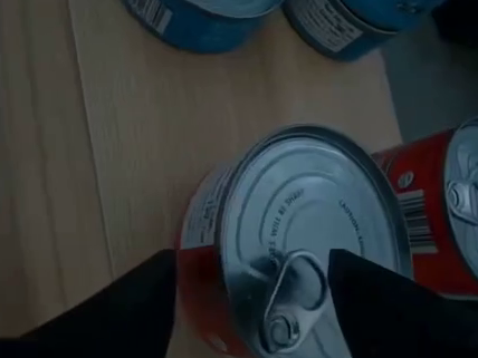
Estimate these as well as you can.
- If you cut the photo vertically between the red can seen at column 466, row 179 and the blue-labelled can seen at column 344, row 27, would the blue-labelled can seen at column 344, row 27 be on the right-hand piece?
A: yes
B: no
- B: no
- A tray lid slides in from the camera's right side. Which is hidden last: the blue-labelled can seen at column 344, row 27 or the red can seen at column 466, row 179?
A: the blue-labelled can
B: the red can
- A: the blue-labelled can
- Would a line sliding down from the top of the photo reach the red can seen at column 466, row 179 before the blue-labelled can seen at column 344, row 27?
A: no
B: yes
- A: no
